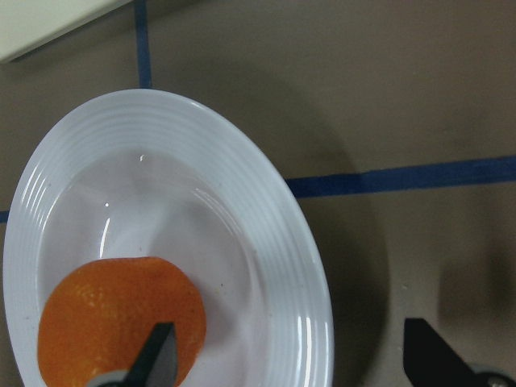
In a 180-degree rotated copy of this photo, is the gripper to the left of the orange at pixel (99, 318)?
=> Yes
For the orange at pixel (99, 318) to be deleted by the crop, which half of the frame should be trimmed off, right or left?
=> Left
